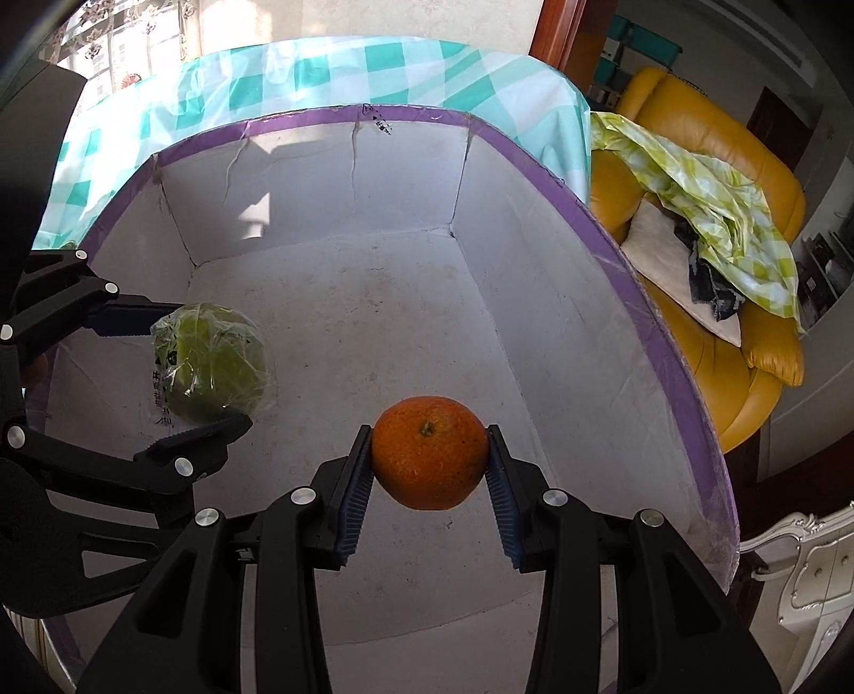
The green checked cloth @ [514, 92] and the green fruit @ [208, 350]: which is further from the camera? Answer in a sentence.

Out of the green checked cloth @ [514, 92] and the green fruit @ [208, 350], the one further from the camera is the green checked cloth.

2.3 centimetres of clearance, enough for the small orange @ [428, 442]? (Y/N)

N

What's the range from the camera to the small orange @ [428, 442]? A rough figure will do. Answer in a sentence.

The z-distance from the camera to the small orange @ [428, 442] is 10 centimetres.

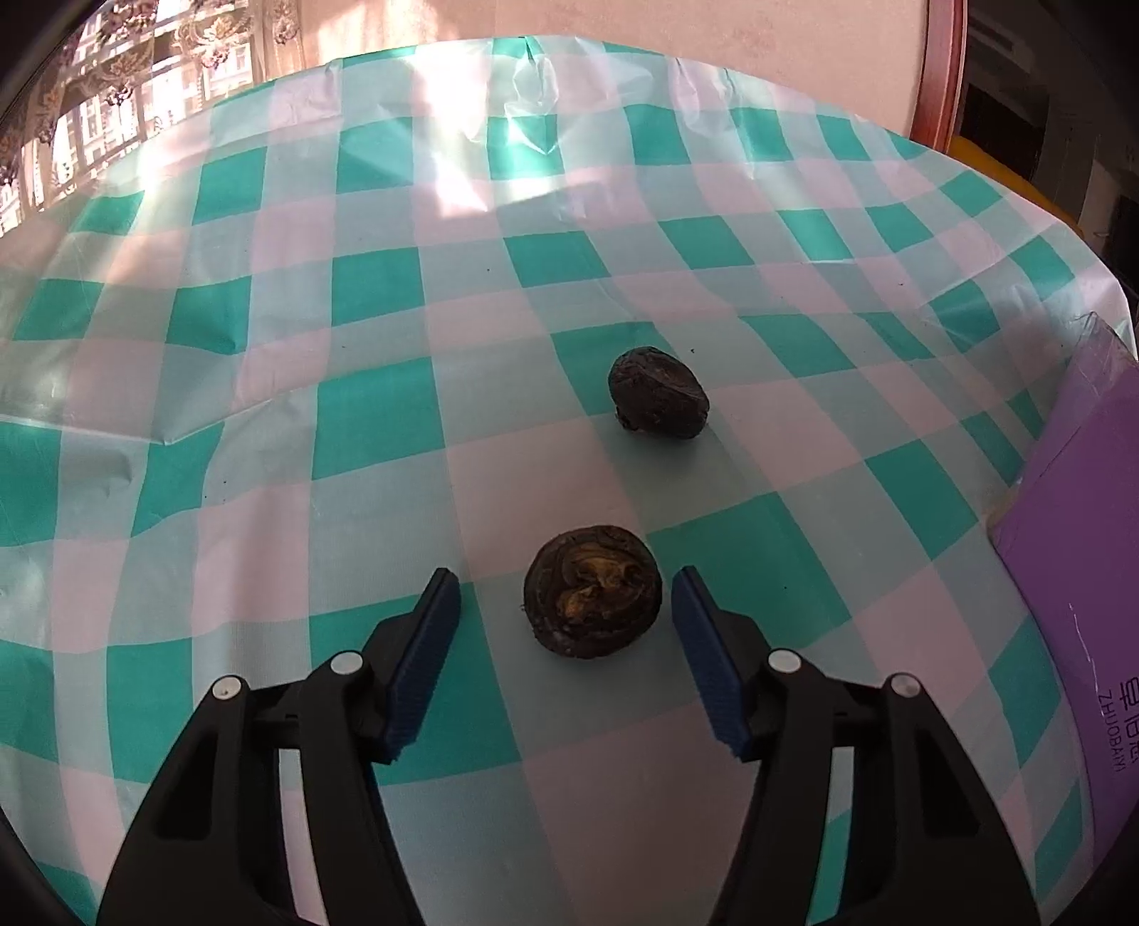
8.9 centimetres of clearance, enough for the wrinkled dark fruit @ [591, 590]? (Y/N)

Y

What's the range from the camera to the wrinkled dark fruit @ [591, 590]? A rough figure will do. Answer in a sentence.

The z-distance from the camera to the wrinkled dark fruit @ [591, 590] is 11 centimetres.

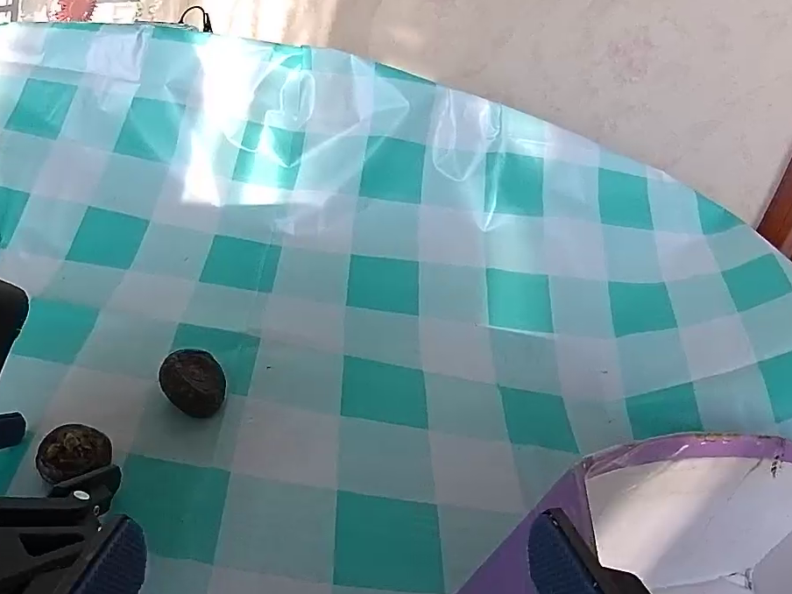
2 centimetres of clearance, enough for the dark purple wrinkled fruit @ [194, 378]? (Y/N)

N

What's the range from the camera to the dark purple wrinkled fruit @ [194, 378]? A rough figure will do. Answer in a sentence.

The z-distance from the camera to the dark purple wrinkled fruit @ [194, 378] is 29 centimetres.

